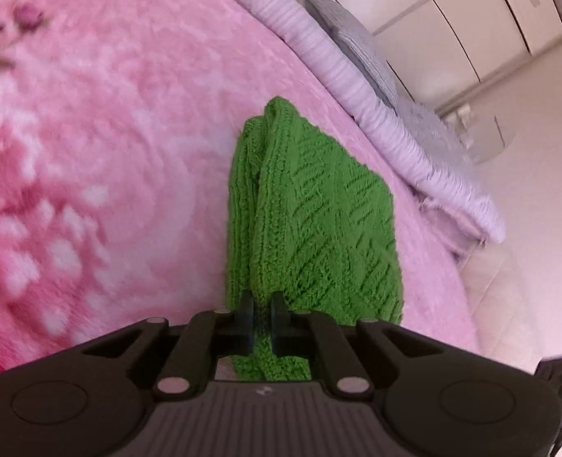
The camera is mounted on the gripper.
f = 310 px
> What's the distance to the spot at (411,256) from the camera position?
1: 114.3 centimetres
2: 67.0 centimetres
2: 67.0 centimetres
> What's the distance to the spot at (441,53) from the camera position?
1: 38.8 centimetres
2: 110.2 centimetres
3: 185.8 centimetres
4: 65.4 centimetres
3: 185.8 centimetres
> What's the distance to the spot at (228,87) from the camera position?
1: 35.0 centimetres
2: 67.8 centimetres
1: 35.0 centimetres
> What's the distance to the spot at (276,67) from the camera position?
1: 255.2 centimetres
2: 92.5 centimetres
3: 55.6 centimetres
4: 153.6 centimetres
3: 55.6 centimetres
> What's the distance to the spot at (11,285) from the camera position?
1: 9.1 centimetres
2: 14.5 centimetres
1: 9.1 centimetres
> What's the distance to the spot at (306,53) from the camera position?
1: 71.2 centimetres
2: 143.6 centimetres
1: 71.2 centimetres
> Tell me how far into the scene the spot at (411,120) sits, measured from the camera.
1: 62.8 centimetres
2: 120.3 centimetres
2: 120.3 centimetres
